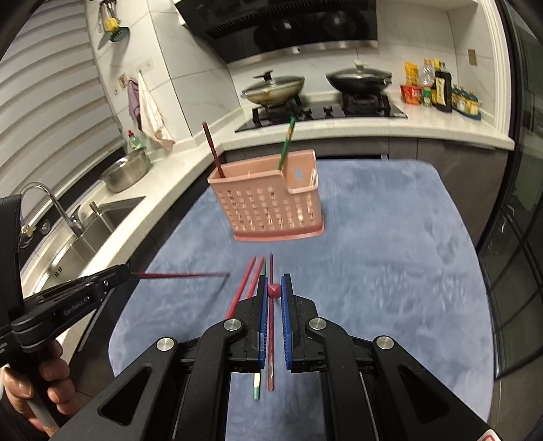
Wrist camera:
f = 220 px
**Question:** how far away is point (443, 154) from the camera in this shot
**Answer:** 24.8 in.

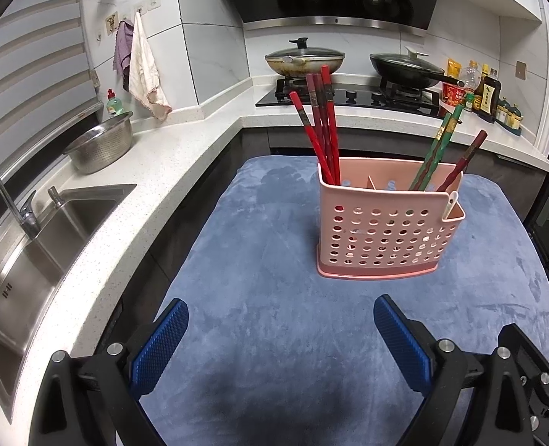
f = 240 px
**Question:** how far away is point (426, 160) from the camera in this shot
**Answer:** 9.0 in.

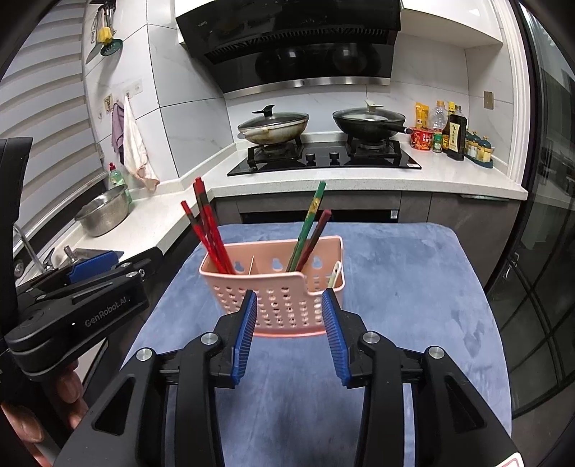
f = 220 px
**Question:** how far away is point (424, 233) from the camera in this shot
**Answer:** 19.4 in.

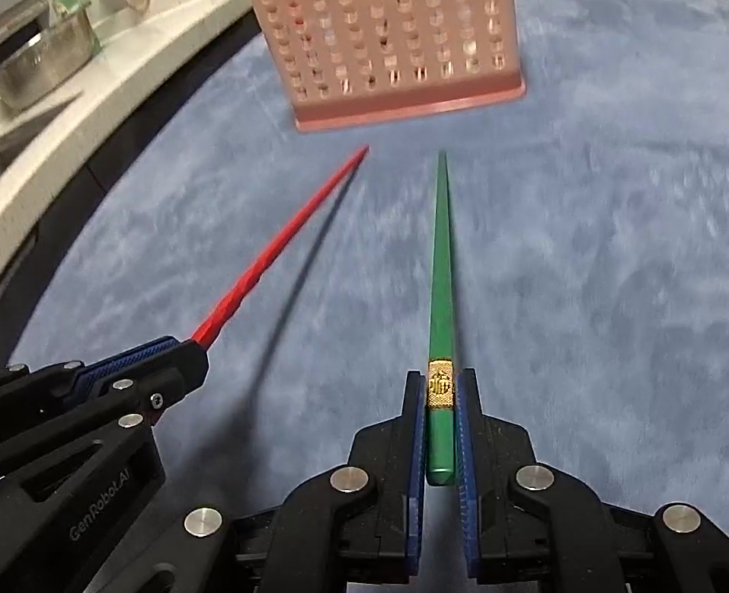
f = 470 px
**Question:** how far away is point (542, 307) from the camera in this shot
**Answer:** 8.2 in.

